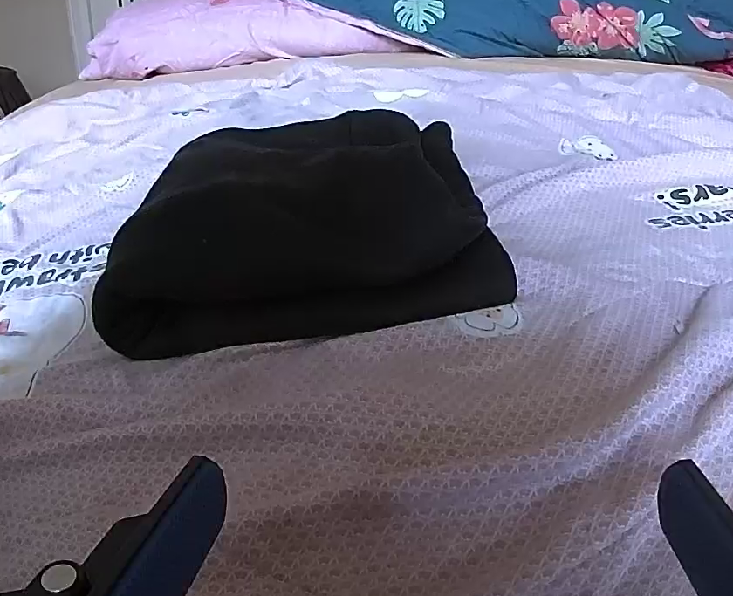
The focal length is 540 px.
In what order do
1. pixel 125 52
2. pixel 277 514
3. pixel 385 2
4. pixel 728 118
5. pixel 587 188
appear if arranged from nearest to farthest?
1. pixel 277 514
2. pixel 587 188
3. pixel 728 118
4. pixel 385 2
5. pixel 125 52

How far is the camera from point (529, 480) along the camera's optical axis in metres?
0.16

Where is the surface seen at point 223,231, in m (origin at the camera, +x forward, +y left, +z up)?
(0.244, 0.067, 0.031)

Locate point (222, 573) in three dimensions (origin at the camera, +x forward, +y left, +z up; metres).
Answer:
(0.145, 0.047, -0.083)

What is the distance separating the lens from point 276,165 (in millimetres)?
306

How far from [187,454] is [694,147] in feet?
1.74

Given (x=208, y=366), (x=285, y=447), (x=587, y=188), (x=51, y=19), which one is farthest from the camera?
(x=51, y=19)

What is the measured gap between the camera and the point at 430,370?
0.22 m

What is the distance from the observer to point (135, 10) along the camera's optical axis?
1206 millimetres

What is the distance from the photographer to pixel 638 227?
325 millimetres

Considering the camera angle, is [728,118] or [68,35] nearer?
[728,118]

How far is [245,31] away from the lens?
1144 millimetres

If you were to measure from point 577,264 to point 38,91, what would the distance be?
11.120 ft

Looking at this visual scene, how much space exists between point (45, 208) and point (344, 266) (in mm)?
385

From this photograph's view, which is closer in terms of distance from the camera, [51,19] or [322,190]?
[322,190]

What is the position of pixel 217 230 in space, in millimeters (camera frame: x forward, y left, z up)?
(245, 71, 32)

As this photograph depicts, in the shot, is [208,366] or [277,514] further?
[208,366]

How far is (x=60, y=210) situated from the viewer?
44.7 cm

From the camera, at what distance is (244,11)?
1148 mm

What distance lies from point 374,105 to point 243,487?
52.9 centimetres

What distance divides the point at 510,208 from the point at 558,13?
844mm

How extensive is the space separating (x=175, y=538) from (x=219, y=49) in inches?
51.00

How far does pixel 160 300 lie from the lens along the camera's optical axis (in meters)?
0.24
